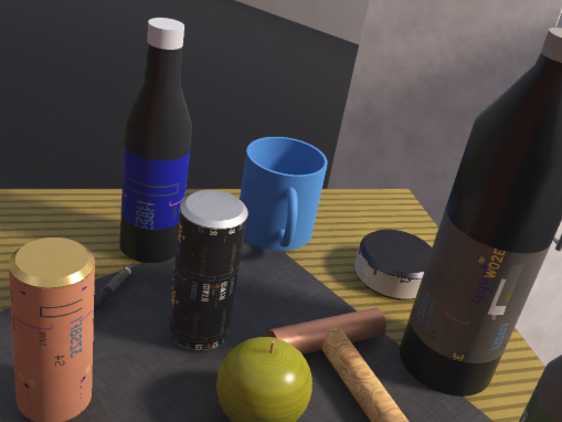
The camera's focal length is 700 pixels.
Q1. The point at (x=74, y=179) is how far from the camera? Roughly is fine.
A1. It's 2005 millimeters away.

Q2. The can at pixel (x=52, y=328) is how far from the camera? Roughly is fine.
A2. It's 465 millimeters away.

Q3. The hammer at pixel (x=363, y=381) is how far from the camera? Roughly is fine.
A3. It's 566 millimeters away.

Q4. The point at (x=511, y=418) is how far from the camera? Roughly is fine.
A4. It's 593 millimeters away.

